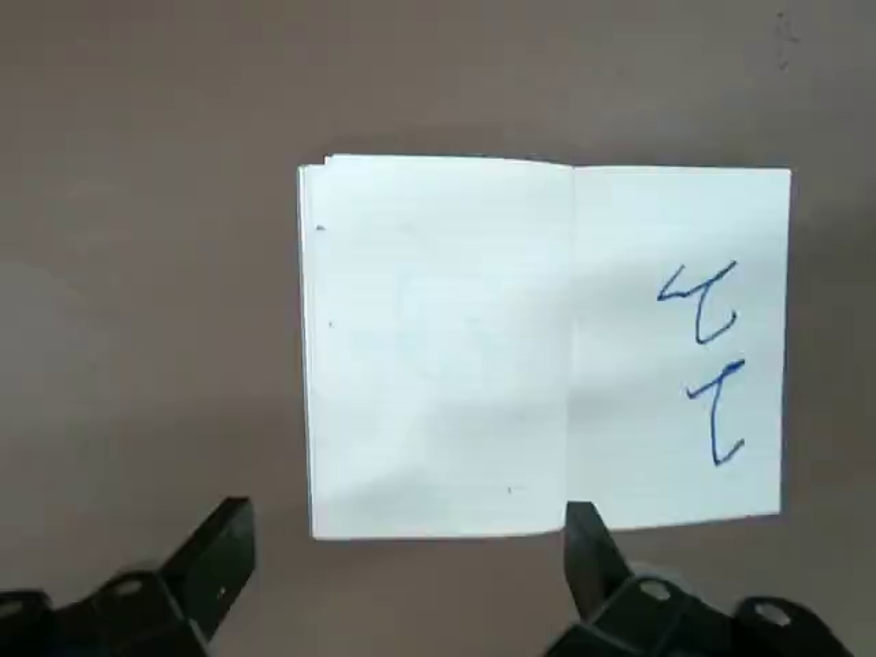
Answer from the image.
Sweeping the page at <679, 247> closer to the notebook at <537, 336>: fingers go on which side of the page at <679, 247>, right or left, in the camera view?

Right.

A person faces the camera. To push the notebook at <537, 336> toward the page at <679, 247>, which way should they slide it, their left or right?

Left.

